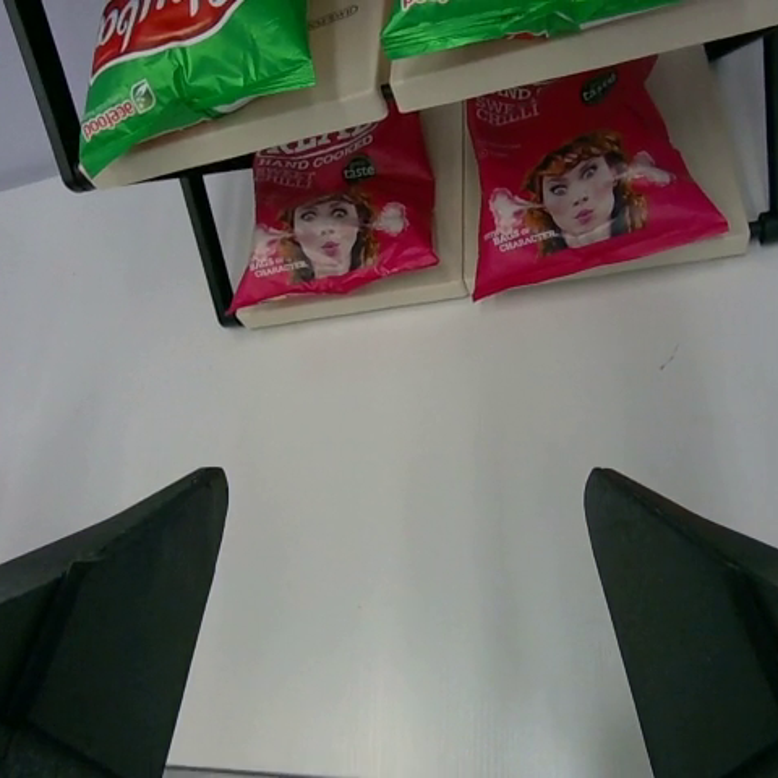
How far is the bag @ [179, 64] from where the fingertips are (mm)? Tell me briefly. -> 341 millimeters.
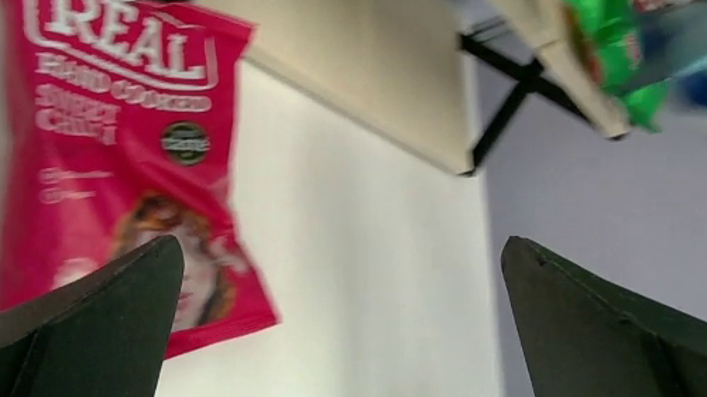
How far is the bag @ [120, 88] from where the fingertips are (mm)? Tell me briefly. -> 254 millimeters.
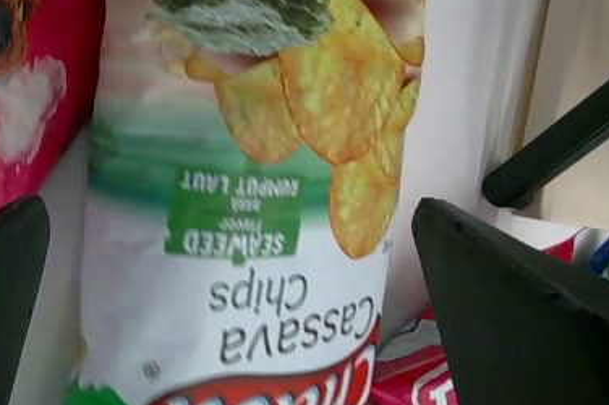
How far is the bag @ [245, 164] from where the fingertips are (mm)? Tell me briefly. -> 61 millimeters.
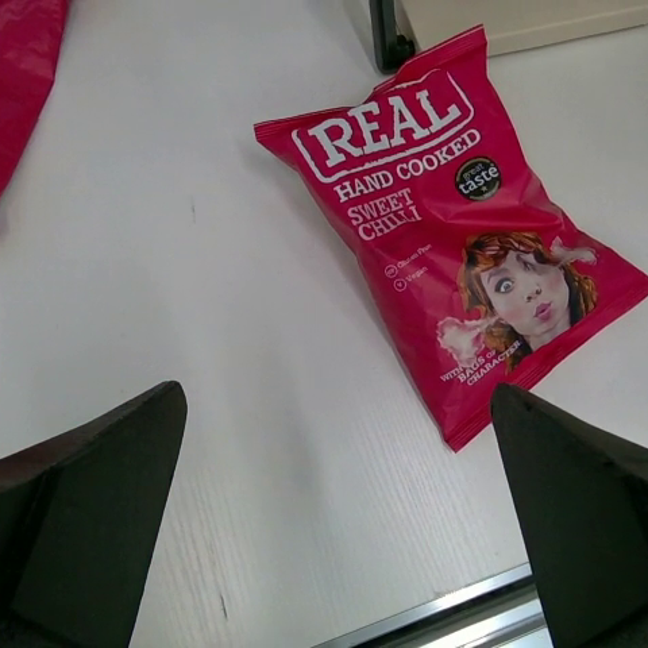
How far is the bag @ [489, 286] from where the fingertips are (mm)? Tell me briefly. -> 226 millimeters.
